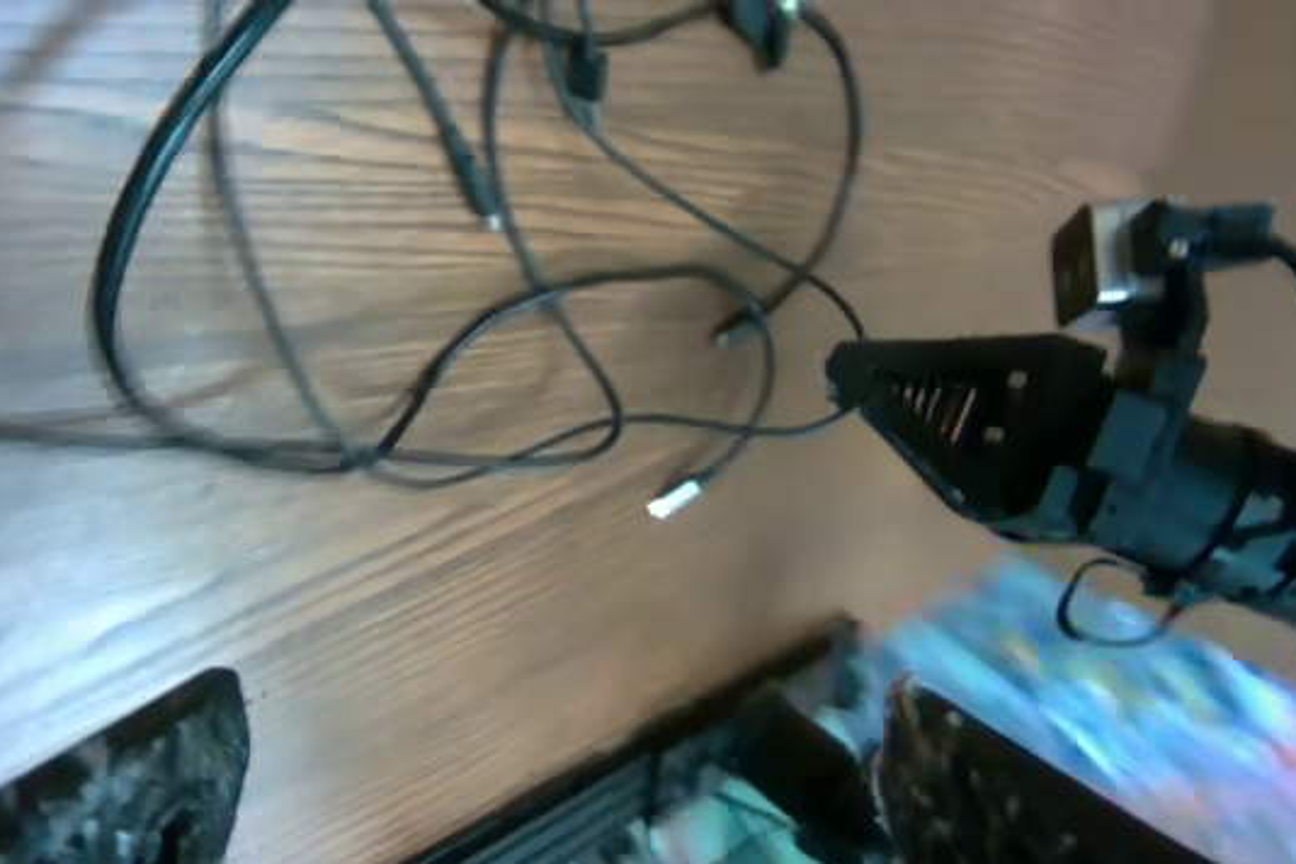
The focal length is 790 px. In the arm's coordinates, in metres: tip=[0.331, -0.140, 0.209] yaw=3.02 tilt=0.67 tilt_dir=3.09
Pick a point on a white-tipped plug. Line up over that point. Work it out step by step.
White-tipped plug: at (666, 506)
Spot straight below the gripper: (155, 327)
Gap right in the picture: about 0.240 m
Gap up in the picture: about -0.145 m
Picture right, in the arm's axes = (cos(yaw), sin(yaw)) = (cos(3.02), sin(3.02)) = (-0.993, 0.121)
Picture up, in the arm's axes = (-sin(yaw), cos(yaw)) = (-0.121, -0.993)
Move = gap right * picture right + gap up * picture up = 0.240 * (-0.993, 0.121) + (-0.145) * (-0.121, -0.993) = (-0.221, 0.173) m
Target = tip + move = (0.331, -0.140) + (-0.221, 0.173) = (0.110, 0.033) m
Length of the move = sqrt((-0.221)^2 + 0.173^2) = 0.281 m
Lined up to begin with (within 0.02 m)? 0.281 >= 0.02, so no
